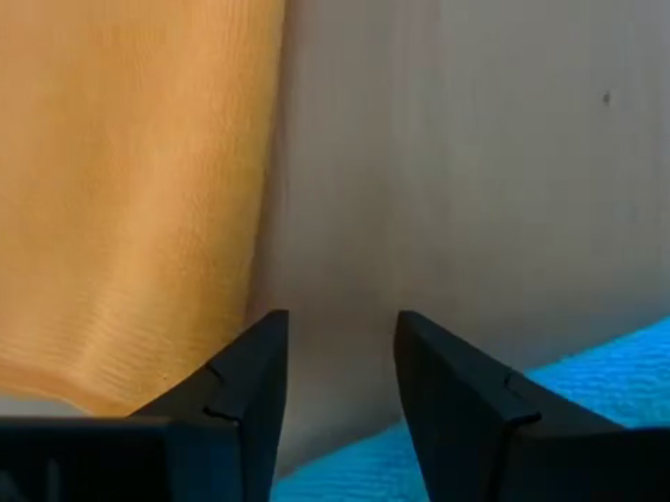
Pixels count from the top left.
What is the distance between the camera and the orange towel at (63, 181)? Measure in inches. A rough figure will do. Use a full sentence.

The orange towel at (63, 181) appears at a camera distance of 5 in.

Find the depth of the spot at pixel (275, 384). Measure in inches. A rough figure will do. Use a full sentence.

Looking through the camera, the spot at pixel (275, 384) is about 3 in away.

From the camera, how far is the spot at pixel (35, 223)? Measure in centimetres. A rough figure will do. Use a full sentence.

The spot at pixel (35, 223) sits 12 cm from the camera.

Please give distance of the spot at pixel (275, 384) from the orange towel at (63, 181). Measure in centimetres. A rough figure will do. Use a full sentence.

The direct distance between the spot at pixel (275, 384) and the orange towel at (63, 181) works out to 8 cm.

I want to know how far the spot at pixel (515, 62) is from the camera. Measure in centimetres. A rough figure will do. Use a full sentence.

Seen from the camera, the spot at pixel (515, 62) lies at a depth of 11 cm.

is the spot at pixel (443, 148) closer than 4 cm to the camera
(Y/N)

N.

